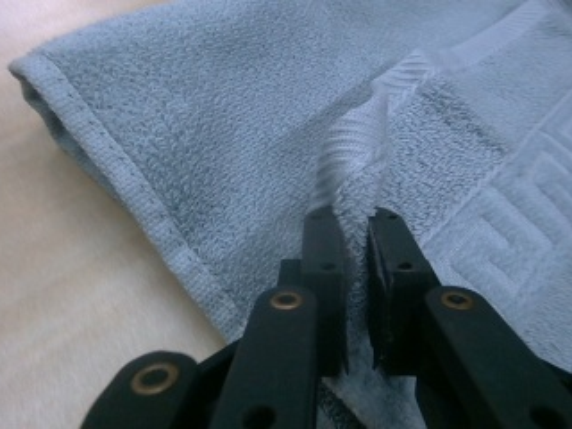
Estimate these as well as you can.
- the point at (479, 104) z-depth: 6.9 in
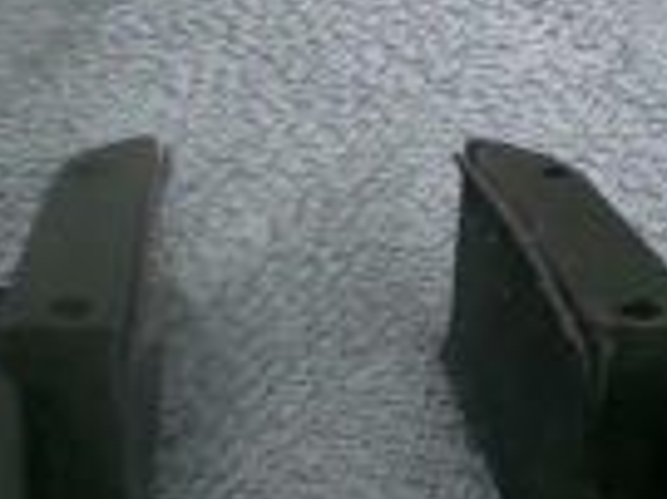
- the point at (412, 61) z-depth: 5.3 in
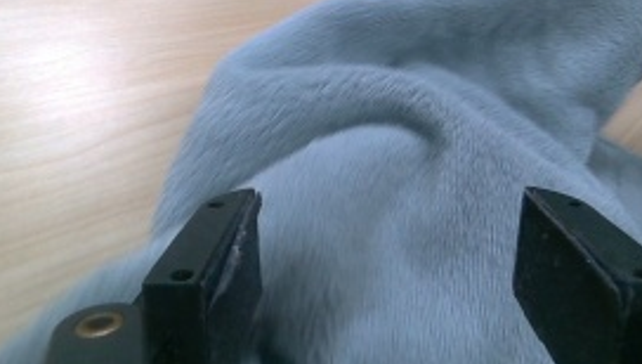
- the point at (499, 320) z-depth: 7.2 in
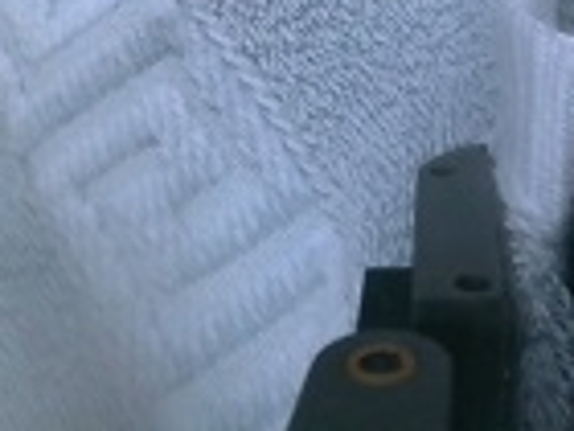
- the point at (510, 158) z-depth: 4.0 in
